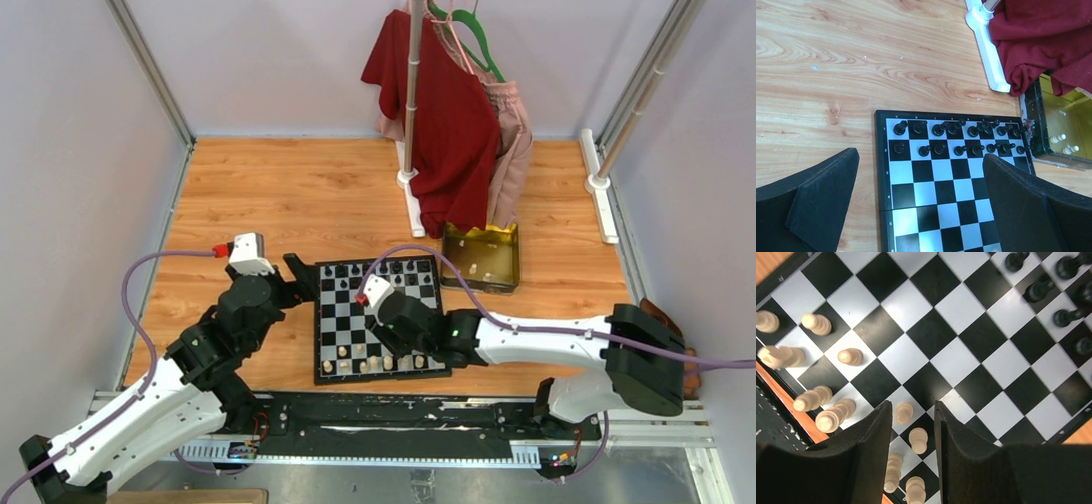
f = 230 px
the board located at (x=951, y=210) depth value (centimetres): 32.0
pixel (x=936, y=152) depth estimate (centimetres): 33.8
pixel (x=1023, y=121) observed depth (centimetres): 45.2
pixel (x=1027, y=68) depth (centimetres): 43.1
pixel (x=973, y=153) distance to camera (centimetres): 36.4
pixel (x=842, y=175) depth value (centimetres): 12.1
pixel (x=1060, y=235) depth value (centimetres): 6.6
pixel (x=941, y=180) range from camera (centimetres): 33.0
